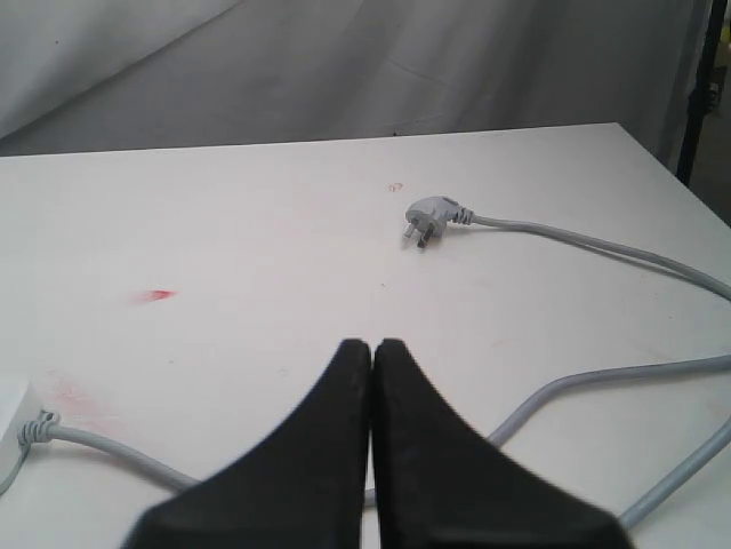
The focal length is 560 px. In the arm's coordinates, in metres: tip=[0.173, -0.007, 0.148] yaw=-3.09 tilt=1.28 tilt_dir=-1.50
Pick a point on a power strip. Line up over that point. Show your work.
Power strip: pixel (21, 406)
Where the gripper would land: below the image
Error right in the image ≈ -0.201 m
Error up in the image ≈ 0.128 m
Image right, in the arm's axes = (cos(yaw), sin(yaw)) = (cos(-3.09), sin(-3.09)) = (-0.999, -0.052)
Image up, in the arm's axes = (-sin(yaw), cos(yaw)) = (0.052, -0.999)
Move = error right * image right + error up * image up = -0.201 * (-0.999, -0.052) + 0.128 * (0.052, -0.999) = (0.207, -0.117) m
Goal = tip + move = (0.173, -0.007) + (0.207, -0.117) = (0.380, -0.124) m
Length of the move = sqrt(0.207^2 + (-0.117)^2) = 0.238 m
Lined up already (within 0.02 m)? 0.238 >= 0.02, so no
